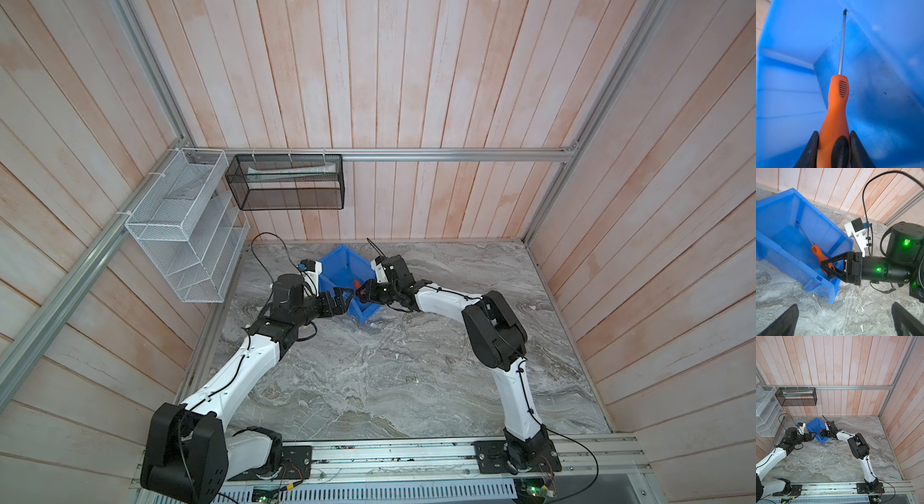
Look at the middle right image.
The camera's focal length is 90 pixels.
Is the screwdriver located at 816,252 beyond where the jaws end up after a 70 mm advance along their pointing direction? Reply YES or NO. YES
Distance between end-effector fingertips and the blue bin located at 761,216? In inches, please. The gap is 9.1 in.
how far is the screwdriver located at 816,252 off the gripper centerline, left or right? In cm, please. Around 7.6 cm left.
